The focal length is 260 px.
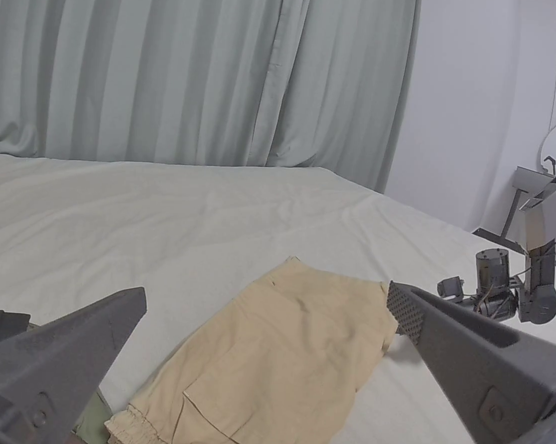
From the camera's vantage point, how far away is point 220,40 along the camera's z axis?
3.149 ft

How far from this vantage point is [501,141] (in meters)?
1.669

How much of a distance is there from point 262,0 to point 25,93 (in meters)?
1.148

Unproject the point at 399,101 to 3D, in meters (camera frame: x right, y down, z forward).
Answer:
(1.053, -0.973, 1.922)

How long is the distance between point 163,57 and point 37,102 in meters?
0.549

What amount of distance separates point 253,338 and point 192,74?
3.566ft

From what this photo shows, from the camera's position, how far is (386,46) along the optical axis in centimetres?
157.3

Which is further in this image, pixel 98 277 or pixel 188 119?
pixel 188 119

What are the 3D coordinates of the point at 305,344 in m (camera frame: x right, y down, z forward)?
(0.038, 0.170, 0.353)

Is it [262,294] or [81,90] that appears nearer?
[262,294]

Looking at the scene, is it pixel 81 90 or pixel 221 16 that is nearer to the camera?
pixel 81 90

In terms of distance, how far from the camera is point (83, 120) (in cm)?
82.1

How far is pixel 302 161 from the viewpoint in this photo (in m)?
1.593

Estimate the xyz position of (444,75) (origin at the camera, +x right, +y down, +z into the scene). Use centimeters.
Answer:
(135.8, -109.1, 164.7)

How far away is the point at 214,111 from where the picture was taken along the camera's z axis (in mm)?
1156

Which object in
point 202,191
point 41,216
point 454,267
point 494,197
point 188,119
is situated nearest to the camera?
point 41,216

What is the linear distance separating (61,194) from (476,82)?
2508 mm

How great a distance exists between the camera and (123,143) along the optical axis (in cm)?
96.9

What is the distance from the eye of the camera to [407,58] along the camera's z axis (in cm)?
175.8

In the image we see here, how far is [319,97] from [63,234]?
1.432m

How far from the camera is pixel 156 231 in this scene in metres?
0.577

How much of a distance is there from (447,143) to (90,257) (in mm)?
2280

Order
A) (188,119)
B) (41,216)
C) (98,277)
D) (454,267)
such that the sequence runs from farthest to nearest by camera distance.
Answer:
(188,119) → (454,267) → (41,216) → (98,277)
